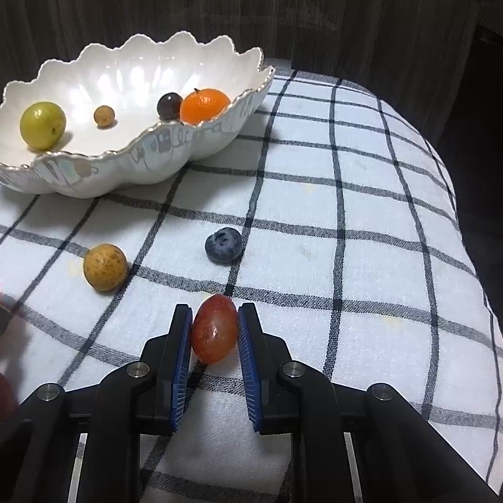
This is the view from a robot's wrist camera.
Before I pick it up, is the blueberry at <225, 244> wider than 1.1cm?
Yes.
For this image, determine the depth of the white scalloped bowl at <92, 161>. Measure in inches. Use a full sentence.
Measured from the camera, the white scalloped bowl at <92, 161> is 6.0in away.
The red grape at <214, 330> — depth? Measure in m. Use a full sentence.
Measured from the camera, the red grape at <214, 330> is 0.112m away.
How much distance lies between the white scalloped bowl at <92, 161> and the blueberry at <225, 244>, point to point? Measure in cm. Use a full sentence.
In the real scene, the white scalloped bowl at <92, 161> and the blueberry at <225, 244> are separated by 8.8cm, point to point.
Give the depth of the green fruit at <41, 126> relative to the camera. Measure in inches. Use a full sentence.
Looking through the camera, the green fruit at <41, 126> is about 9.1in away.
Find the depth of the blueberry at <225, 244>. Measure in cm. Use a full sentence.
Measured from the camera, the blueberry at <225, 244> is 16.9cm away.
